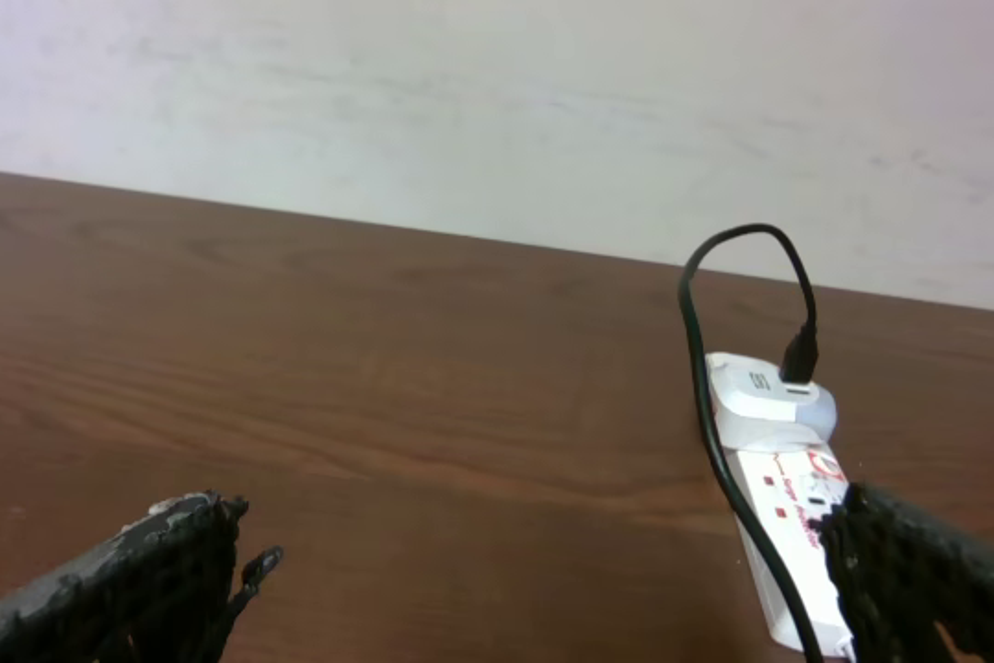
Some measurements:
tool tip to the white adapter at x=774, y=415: 11 inches.
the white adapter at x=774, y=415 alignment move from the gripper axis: Right by 5 inches and down by 4 inches.
